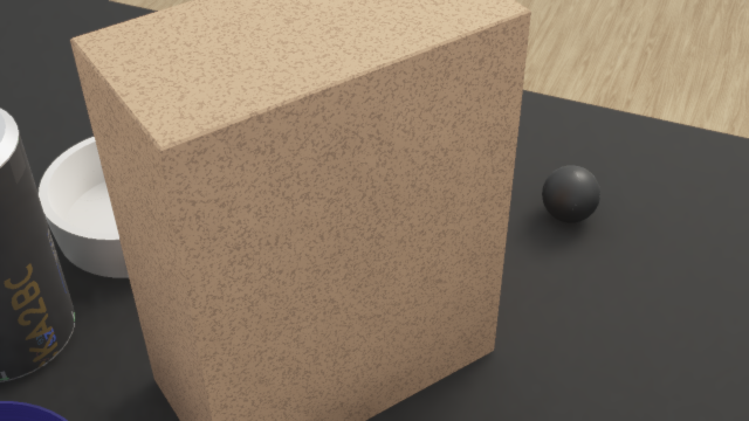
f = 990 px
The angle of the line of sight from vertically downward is 48°.
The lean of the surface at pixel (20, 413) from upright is 6°.
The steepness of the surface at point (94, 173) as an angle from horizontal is 83°.
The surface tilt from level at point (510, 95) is 90°.
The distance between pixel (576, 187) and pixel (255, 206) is 24.3 centimetres.
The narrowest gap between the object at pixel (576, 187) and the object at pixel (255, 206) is 8.0 centimetres.
